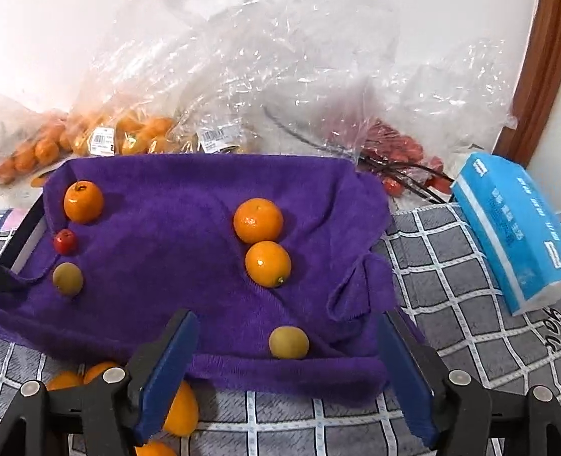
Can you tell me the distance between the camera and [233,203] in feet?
0.96

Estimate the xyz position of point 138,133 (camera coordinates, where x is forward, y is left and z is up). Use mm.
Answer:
(341, 174, 116)

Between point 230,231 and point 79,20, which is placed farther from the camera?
point 79,20

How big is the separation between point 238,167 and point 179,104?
13.9 centimetres

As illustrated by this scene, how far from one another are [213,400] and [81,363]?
0.335 ft

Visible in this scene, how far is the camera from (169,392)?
3.03 inches

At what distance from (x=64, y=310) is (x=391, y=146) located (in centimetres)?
36.7

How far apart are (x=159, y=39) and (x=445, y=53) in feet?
1.29

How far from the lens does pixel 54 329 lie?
0.528 feet

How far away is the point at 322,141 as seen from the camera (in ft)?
1.06

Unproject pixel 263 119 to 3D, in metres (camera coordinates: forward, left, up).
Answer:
(0.318, 0.019, 0.116)

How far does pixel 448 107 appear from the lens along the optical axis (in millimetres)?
334

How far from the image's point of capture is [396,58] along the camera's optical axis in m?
0.37

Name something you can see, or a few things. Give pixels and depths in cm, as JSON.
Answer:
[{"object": "small red fruit", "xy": [65, 240], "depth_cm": 23.5}, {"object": "purple towel", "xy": [181, 254], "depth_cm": 25.2}, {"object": "checked blanket", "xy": [458, 295], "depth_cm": 22.2}, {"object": "greenish-brown fruit", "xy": [68, 278], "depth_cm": 20.4}]

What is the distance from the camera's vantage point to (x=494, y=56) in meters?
0.29

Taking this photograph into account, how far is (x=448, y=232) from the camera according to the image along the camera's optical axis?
0.875ft

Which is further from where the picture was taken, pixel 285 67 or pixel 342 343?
pixel 285 67

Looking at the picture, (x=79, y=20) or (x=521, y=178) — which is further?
(x=79, y=20)
